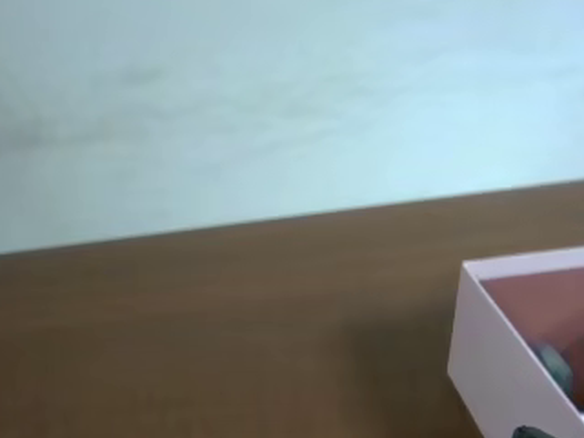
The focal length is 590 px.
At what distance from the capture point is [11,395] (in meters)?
0.41

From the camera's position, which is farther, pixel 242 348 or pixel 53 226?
pixel 53 226

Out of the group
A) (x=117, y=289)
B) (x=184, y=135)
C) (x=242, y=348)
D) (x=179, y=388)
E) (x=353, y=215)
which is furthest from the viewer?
(x=353, y=215)

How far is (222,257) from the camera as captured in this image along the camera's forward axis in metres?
0.58

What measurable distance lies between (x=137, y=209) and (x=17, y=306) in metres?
0.16

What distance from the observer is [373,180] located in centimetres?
65.2

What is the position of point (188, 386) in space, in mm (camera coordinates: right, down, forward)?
(-76, 122, 419)

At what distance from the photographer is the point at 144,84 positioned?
561 mm

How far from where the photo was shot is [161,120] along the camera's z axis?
0.58 metres

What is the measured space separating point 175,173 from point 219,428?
30.0 cm

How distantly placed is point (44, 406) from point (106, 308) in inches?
4.77

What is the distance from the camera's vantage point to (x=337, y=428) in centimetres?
38.2

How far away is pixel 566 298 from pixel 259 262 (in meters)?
0.27

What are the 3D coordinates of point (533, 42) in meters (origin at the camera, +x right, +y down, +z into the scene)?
(0.232, -0.170, 0.613)

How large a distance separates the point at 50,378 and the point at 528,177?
536mm

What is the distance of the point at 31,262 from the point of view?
0.59 m

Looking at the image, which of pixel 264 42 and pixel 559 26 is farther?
pixel 559 26

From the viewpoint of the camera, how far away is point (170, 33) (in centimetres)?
54.4

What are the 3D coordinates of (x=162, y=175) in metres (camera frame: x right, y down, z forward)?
(-0.135, -0.045, 0.605)

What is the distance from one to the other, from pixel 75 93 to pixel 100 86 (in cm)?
2.6

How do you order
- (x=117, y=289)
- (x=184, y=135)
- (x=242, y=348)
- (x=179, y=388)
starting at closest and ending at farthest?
(x=179, y=388)
(x=242, y=348)
(x=117, y=289)
(x=184, y=135)

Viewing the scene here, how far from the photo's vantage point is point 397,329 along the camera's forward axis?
470 mm

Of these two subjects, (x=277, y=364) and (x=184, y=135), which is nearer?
(x=277, y=364)
